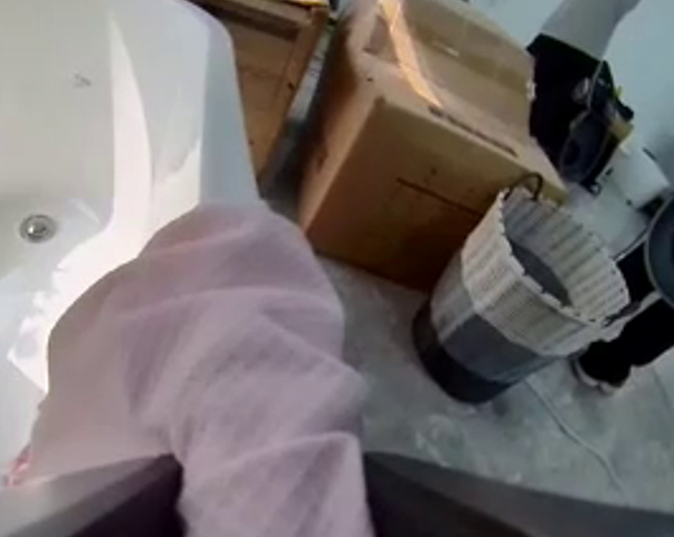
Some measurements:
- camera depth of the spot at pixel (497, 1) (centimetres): 270.1
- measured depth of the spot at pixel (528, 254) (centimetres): 97.6
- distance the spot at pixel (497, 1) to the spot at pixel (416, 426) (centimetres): 330.5
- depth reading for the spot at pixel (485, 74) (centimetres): 104.2
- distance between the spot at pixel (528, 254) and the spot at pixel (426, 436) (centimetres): 52.1
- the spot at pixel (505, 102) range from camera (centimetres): 106.2
